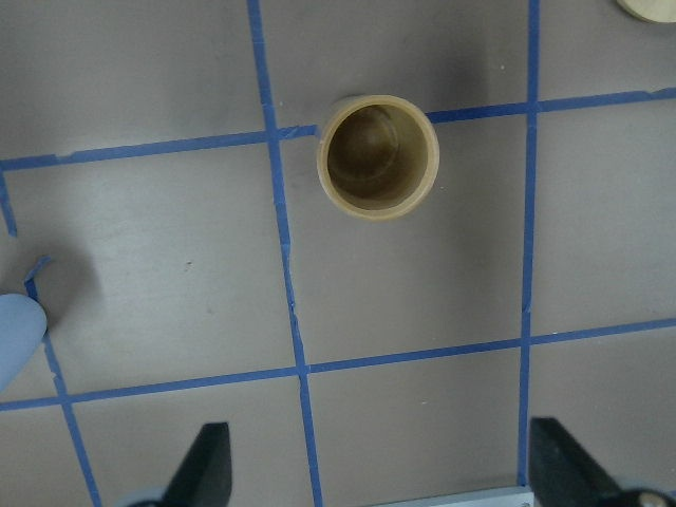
which one closer to camera, point 296,490 or point 530,17?
Answer:
The nearer one is point 530,17.
Going by depth from the camera, is point 216,207 the nearer one relative to point 186,464? Answer yes or no.
Answer:
No.
What's the z-distance of point 42,281 from the camera in cm? No need to be exact.
Answer:
I'd say 47 cm.
Q: distance between point 529,353 and point 42,281 in cm? No need to be exact.
Answer:
I'd say 50 cm.
Depth estimate for point 129,344, please. Measure in cm. No need to be exact.
Answer:
About 49 cm.
Is point 529,353 in excess of 20 cm from the lens? Answer yes or no.
Answer:
Yes.
